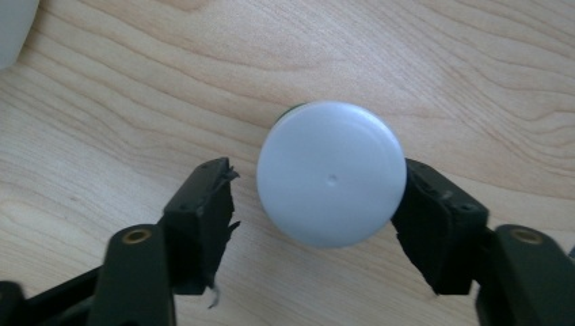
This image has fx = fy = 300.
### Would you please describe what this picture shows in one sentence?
A round, pale bluish-white cap-like object is seen from above on a light wood-grain surface, between two black gripper fingers with ragged edges.

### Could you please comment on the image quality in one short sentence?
The image is fairly soft and low in resolution, with the nearest parts at the bottom looking blurry.

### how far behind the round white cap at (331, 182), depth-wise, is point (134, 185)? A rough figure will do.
Depth difference is 6 cm.

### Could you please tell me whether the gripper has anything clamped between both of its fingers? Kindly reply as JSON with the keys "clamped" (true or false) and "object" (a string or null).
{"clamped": false, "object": null}

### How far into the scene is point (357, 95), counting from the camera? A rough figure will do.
Point (357, 95) sits about 13 cm away.

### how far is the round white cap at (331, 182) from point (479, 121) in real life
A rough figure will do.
About 10 cm, straight-line.

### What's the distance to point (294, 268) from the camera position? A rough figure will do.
That's 14 cm.

